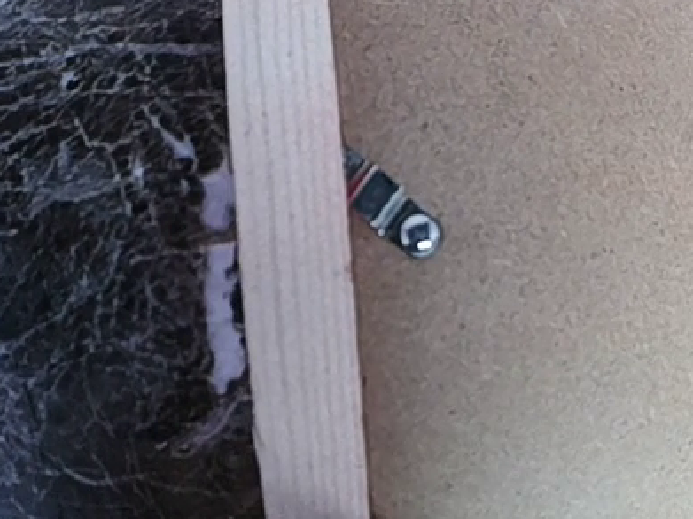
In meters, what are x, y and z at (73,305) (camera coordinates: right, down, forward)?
(-0.047, 0.008, 0.098)

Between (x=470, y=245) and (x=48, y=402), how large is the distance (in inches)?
3.12

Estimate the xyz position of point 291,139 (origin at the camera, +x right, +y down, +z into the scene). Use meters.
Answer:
(-0.008, -0.018, 0.091)

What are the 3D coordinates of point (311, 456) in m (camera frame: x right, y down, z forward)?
(-0.005, 0.029, 0.087)

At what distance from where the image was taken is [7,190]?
9.6 cm

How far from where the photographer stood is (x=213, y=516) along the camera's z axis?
4.06 inches

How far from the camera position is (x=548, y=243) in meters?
0.102

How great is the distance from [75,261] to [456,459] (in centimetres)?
7.5

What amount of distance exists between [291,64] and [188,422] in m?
0.063

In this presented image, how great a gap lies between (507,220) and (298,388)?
0.045 m

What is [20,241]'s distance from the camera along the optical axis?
0.316 feet

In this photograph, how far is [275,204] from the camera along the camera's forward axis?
0.299 feet

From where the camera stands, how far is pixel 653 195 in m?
0.104

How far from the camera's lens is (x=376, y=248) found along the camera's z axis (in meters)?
0.100

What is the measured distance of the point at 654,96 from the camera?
104 mm

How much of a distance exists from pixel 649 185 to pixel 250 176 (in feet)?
0.238

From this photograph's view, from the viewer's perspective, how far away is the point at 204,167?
0.100 m

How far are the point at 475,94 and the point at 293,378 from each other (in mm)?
56
